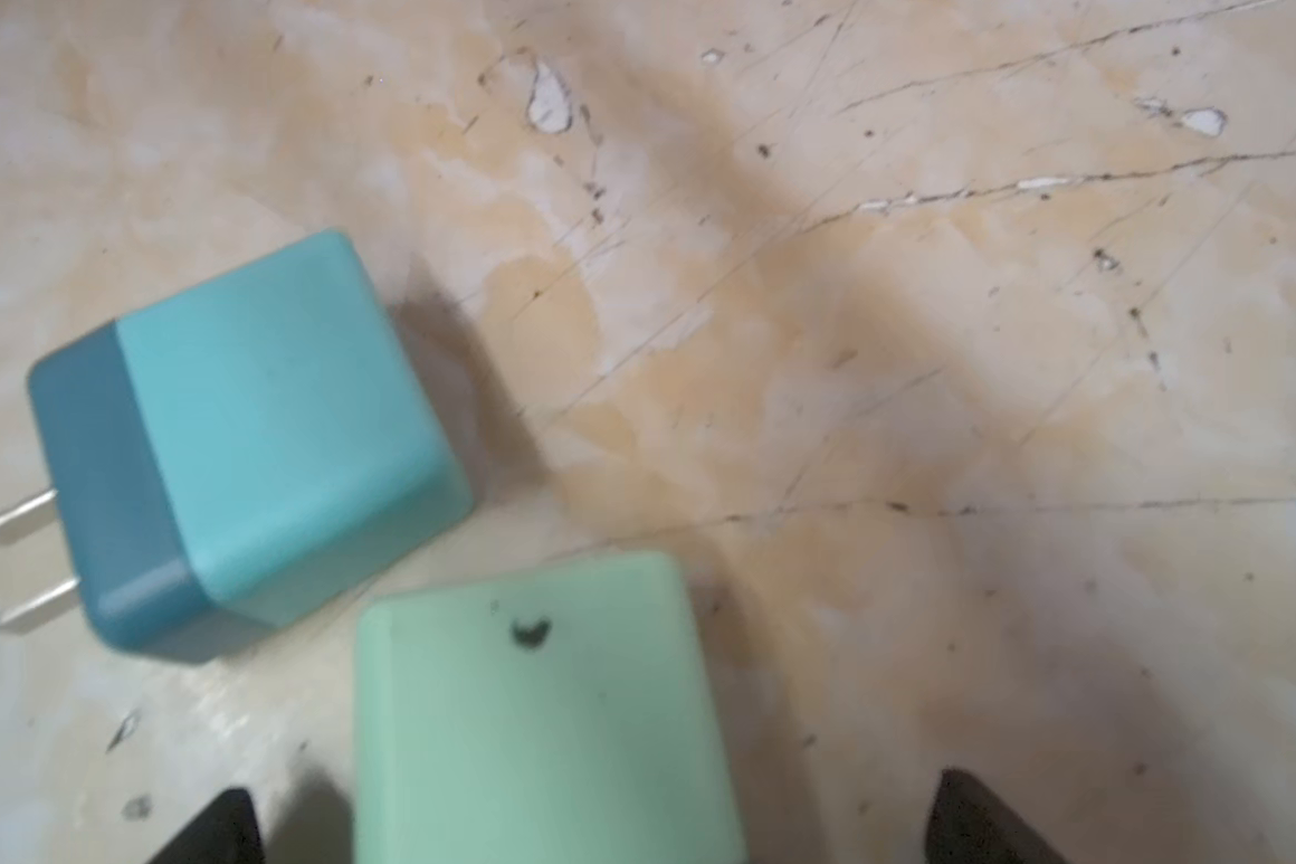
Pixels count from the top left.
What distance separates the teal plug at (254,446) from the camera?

92 millimetres

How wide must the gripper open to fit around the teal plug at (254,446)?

45 millimetres

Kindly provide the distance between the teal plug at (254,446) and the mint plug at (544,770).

50 millimetres

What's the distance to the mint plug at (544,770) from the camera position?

79 millimetres

